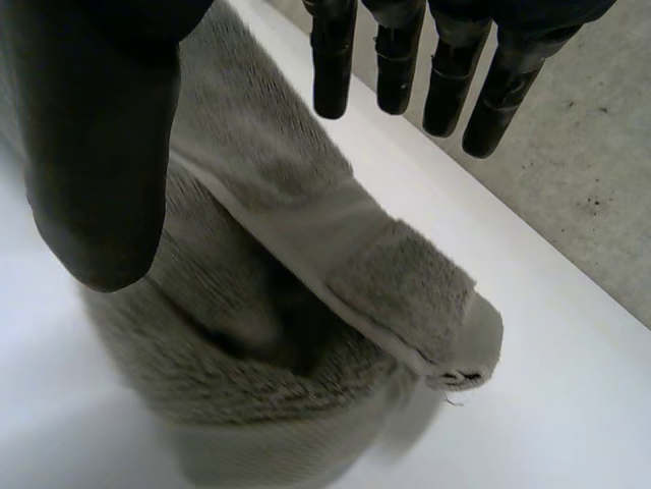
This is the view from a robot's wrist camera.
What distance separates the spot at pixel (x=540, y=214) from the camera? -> 567 mm
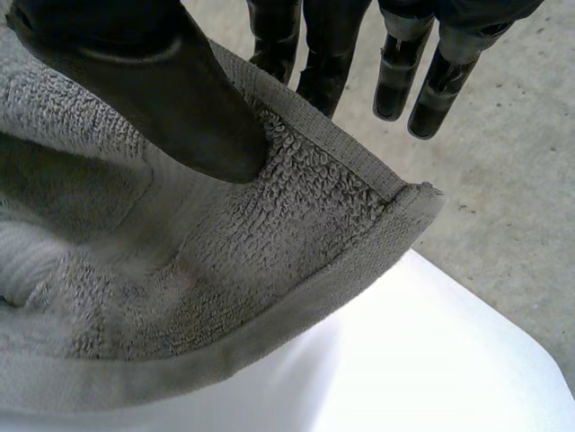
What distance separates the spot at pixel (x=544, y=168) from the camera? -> 522 mm
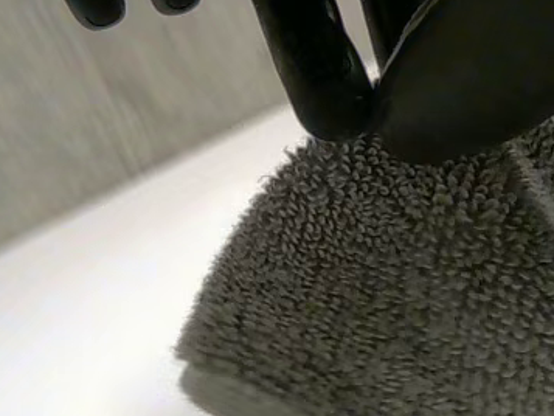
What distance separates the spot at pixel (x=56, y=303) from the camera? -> 580 mm
